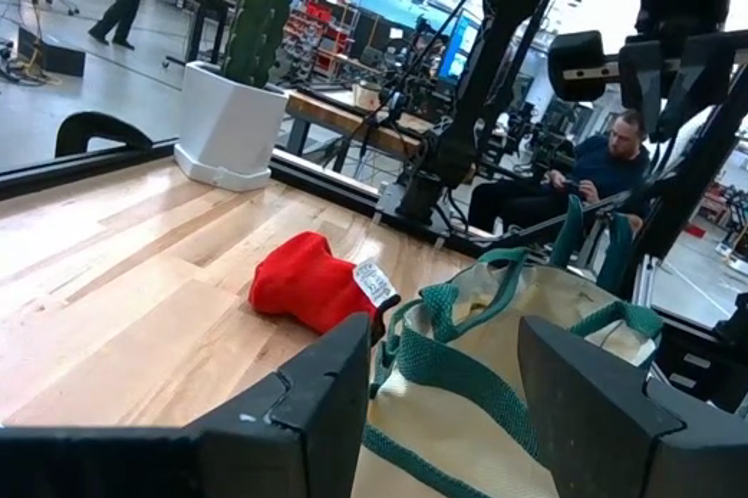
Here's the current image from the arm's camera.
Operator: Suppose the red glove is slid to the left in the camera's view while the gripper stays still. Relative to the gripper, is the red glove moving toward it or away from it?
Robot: away from it
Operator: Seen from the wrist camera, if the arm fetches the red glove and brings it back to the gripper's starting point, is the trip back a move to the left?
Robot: no
